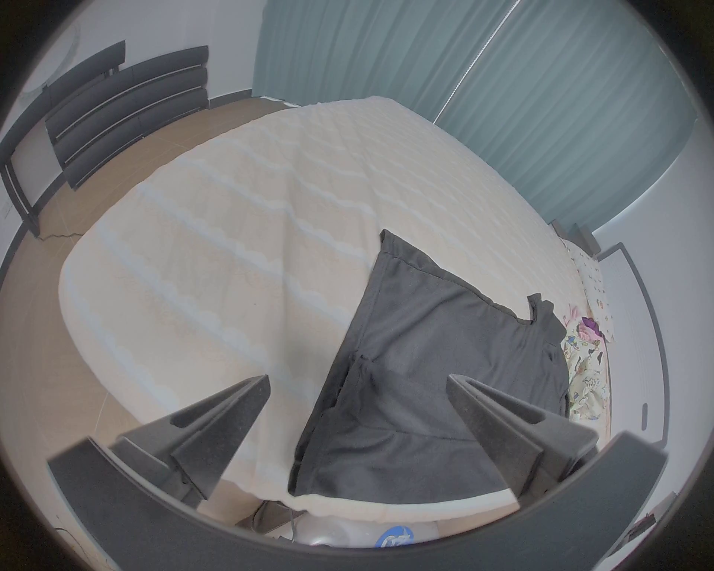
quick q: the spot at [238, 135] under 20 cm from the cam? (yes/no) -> No
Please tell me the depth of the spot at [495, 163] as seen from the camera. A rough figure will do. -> 109 cm
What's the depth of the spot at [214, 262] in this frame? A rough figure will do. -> 17 cm
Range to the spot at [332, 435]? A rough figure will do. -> 13 cm
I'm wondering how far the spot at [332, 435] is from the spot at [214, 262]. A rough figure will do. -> 19 cm
